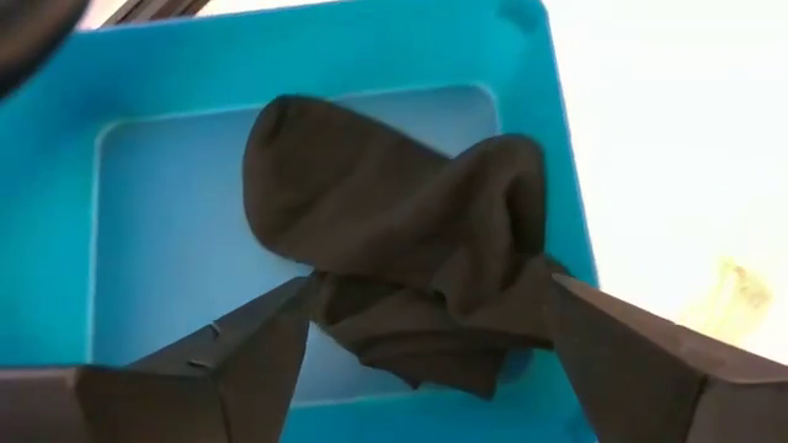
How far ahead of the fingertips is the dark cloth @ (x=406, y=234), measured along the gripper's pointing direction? 7.7 centimetres
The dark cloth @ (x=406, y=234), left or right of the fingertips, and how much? 0.6 centimetres to the left
